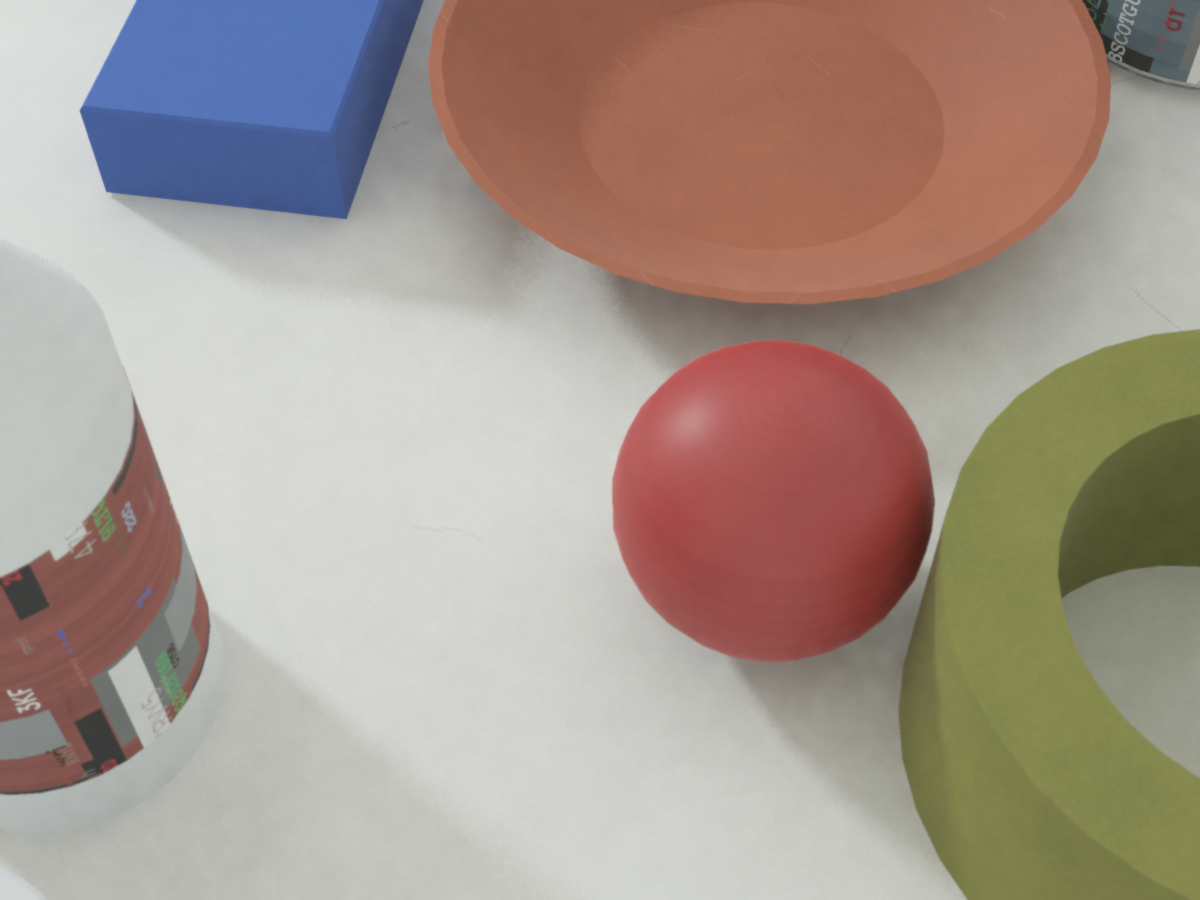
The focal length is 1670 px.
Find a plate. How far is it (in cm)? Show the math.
Pixel: (774, 133)
Opposite edges: (454, 152), (1098, 152)
Size in pixels = 1098 - 454 = 644 px
Actual size ≈ 13.8 cm
Depth = focal length * actual size / size in pixels = 1670 * 13.8 / 644 = 35.8 cm
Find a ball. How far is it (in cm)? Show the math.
Pixel: (772, 501)
Opposite edges: (612, 501), (934, 501)
Size in pixels = 934 - 612 = 322 px
Actual size ≈ 5.5 cm
Depth = focal length * actual size / size in pixels = 1670 * 5.5 / 322 = 28.5 cm
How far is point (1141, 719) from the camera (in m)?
0.302
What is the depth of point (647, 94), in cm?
39.9
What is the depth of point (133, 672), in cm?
26.8
